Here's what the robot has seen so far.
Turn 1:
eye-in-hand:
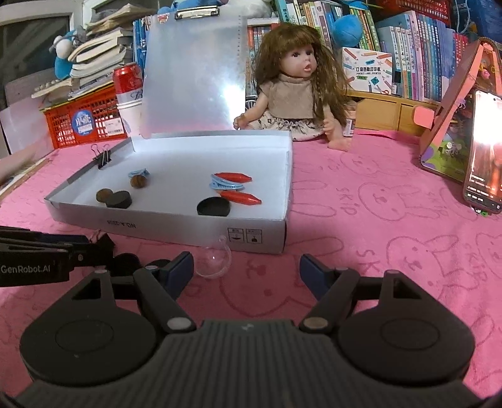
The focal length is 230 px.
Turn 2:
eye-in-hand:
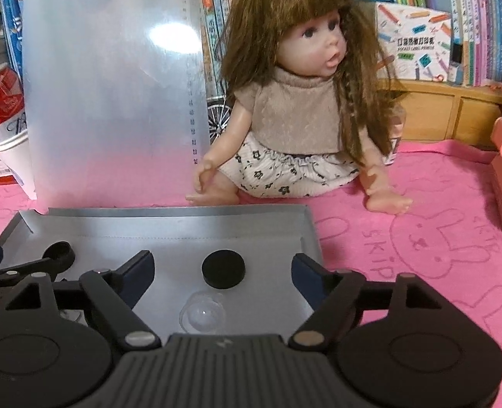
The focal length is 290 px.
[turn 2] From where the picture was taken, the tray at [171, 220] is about 24 cm away.
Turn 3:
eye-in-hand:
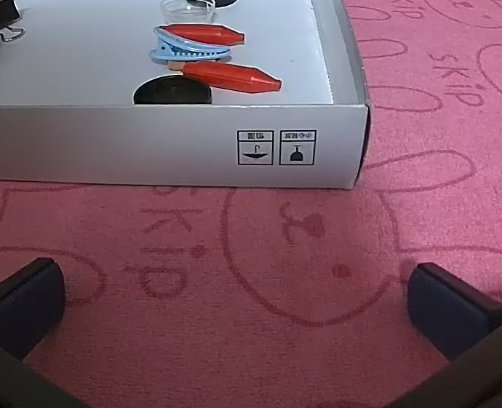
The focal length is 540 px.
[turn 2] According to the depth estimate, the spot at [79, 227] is 25 cm from the camera.
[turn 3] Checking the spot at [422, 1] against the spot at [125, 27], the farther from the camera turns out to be the spot at [422, 1].
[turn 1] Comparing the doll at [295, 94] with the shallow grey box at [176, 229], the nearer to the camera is the shallow grey box.
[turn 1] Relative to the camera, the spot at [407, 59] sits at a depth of 36 cm.
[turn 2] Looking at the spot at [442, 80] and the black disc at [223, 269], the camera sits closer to the black disc at [223, 269].
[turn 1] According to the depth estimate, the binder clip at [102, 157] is 33 cm from the camera.
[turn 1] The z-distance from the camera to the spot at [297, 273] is 17 cm.
